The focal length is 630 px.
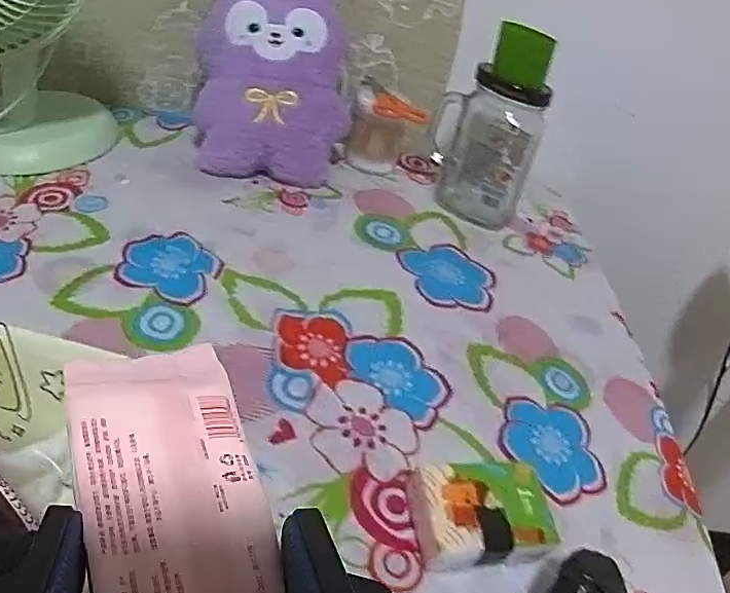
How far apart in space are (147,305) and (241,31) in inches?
11.14

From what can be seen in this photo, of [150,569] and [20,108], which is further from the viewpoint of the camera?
[20,108]

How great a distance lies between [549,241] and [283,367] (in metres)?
0.346

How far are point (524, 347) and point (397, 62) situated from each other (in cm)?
34.5

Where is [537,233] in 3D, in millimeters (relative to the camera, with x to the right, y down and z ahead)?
(174, -64, 617)

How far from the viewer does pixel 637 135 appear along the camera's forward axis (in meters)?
0.695

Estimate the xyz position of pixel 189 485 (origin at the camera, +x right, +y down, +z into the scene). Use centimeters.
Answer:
(-3.4, 3.8, 11.9)

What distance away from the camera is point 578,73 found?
2.147ft

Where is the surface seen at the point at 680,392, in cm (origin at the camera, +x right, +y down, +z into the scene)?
(52.6, 13.4, 93.8)

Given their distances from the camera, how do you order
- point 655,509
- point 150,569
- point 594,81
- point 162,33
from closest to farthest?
point 150,569
point 655,509
point 162,33
point 594,81

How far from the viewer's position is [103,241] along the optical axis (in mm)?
436

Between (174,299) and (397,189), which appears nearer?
(174,299)

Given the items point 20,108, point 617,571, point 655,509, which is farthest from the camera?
point 20,108

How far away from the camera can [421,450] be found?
1.162 ft

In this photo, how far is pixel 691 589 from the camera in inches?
12.77

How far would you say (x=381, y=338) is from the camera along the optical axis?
0.423 metres

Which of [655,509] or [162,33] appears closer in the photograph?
[655,509]

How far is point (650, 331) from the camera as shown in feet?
2.842

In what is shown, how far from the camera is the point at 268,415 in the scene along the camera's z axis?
0.342 metres

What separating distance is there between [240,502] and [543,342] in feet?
1.276

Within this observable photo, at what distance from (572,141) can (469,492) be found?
0.519m

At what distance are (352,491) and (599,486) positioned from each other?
0.168m

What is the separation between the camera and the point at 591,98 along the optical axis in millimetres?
671
